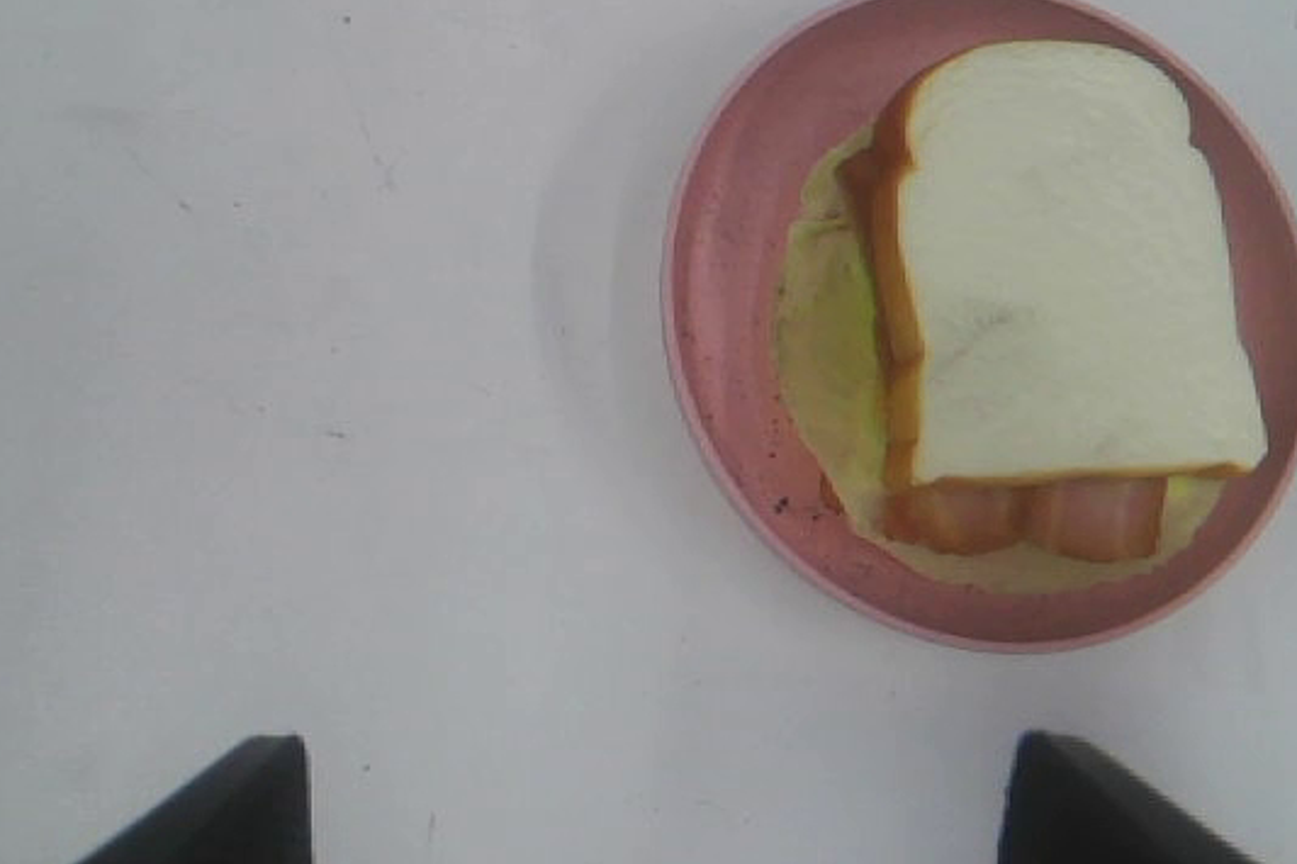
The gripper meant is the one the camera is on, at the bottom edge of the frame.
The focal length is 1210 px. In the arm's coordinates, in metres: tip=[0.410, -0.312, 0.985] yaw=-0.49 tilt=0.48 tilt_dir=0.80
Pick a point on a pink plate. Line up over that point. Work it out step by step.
Pink plate: pixel (723, 288)
Spot straight below the gripper: (523, 690)
Gap right in the image ≈ 0.059 m
Gap up in the image ≈ 0.123 m
Image right, in the arm's axes = (cos(yaw), sin(yaw)) = (cos(-0.49), sin(-0.49)) = (0.882, -0.471)
Image up, in the arm's axes = (-sin(yaw), cos(yaw)) = (0.471, 0.882)
Move = gap right * image right + gap up * image up = 0.059 * (0.882, -0.471) + 0.123 * (0.471, 0.882) = (0.110, 0.081) m
New position = tip + move = (0.410, -0.312) + (0.110, 0.081) = (0.520, -0.231) m
Distance to move = sqrt(0.110^2 + 0.081^2) = 0.137 m
Lined up before moving (within 0.02 m)? 0.137 >= 0.02, so no
